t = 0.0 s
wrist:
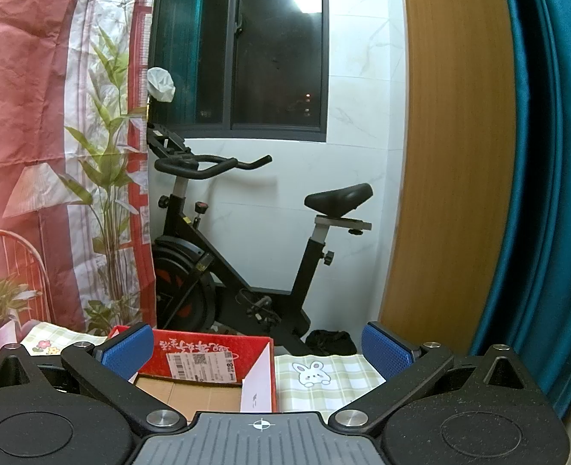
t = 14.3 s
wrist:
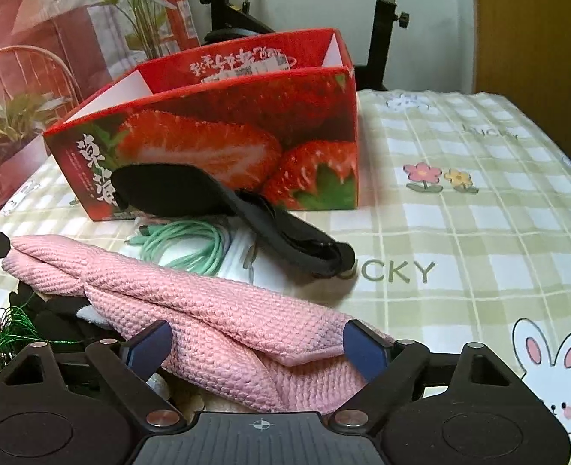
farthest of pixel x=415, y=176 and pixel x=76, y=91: pixel x=76, y=91
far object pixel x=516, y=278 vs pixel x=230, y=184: pixel x=230, y=184
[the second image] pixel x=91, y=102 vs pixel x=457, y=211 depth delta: 5.8 centimetres
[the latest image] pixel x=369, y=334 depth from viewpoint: 10.8 centimetres
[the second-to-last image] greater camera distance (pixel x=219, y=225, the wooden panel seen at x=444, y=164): pixel x=219, y=225
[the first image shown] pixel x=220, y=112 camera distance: 159.5 centimetres
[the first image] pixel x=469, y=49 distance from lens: 61.6 centimetres
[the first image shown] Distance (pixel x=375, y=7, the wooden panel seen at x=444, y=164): 97.4 centimetres
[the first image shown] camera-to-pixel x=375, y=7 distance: 116.3 centimetres
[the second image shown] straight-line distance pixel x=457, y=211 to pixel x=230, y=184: 21.0 centimetres
